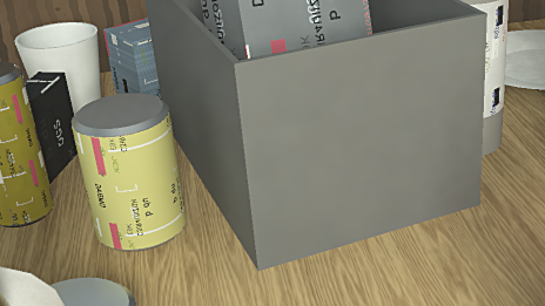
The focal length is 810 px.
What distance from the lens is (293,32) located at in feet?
2.277

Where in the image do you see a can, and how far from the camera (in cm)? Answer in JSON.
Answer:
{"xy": [4, 142], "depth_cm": 67.6}

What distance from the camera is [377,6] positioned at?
76.9cm

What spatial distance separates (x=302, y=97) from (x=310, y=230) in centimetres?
11.2

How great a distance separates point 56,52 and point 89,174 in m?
0.236

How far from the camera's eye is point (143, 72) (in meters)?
0.903

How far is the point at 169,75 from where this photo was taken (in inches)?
30.98

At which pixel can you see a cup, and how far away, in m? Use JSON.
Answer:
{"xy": [65, 58], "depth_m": 0.837}

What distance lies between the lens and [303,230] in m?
0.624

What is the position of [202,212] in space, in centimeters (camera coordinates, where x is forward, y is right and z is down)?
(70.9, -6.0, 5.2)

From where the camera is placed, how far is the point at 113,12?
1.094 meters

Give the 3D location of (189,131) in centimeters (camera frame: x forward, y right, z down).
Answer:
(75.8, -7.5, -2.0)

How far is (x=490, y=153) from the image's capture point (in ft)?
2.485

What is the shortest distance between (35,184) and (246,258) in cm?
19.6

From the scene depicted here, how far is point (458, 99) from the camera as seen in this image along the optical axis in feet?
2.048
